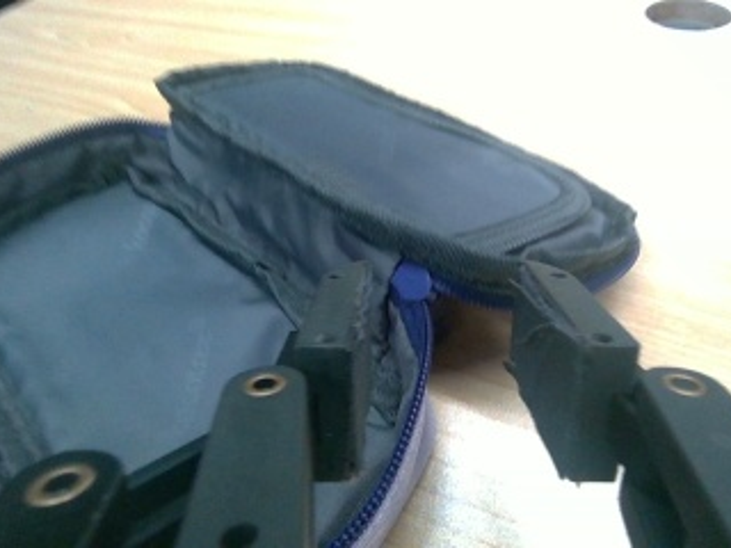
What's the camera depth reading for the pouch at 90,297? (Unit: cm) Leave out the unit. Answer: 20.2
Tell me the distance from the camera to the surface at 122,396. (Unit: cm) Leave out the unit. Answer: 17.1
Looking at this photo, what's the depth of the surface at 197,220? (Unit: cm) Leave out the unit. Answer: 22.0
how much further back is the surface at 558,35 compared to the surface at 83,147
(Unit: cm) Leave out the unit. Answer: 6.8
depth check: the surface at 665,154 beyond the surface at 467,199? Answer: Yes
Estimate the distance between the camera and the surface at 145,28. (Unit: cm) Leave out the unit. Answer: 39.8
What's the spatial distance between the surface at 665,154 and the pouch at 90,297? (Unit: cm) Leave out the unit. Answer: 25.4
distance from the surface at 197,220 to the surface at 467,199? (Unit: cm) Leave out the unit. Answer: 12.0
